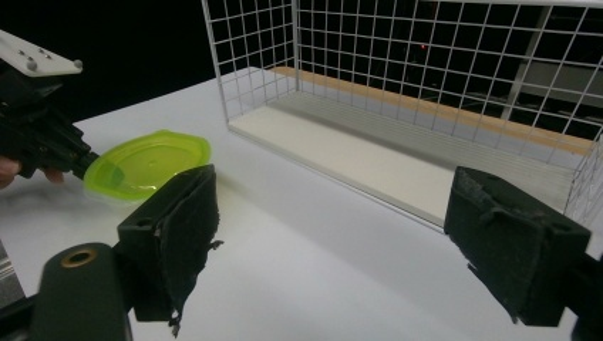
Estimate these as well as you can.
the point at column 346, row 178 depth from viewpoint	334 millimeters
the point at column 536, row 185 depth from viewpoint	307 millimeters
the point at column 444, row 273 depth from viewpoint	244 millimeters
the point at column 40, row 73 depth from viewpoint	259 millimeters
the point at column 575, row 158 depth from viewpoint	361 millimeters
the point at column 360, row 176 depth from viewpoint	331 millimeters
